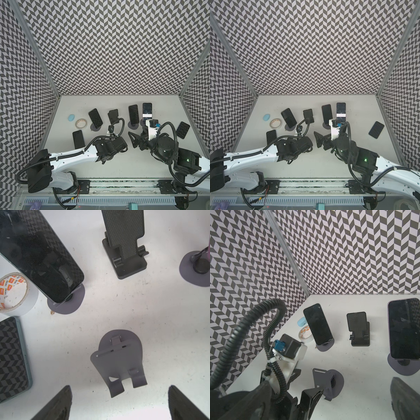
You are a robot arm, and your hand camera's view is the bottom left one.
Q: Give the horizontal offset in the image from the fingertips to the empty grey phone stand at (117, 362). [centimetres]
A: right: 0.3 cm
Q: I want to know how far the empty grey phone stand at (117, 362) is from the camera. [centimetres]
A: 15.0 cm
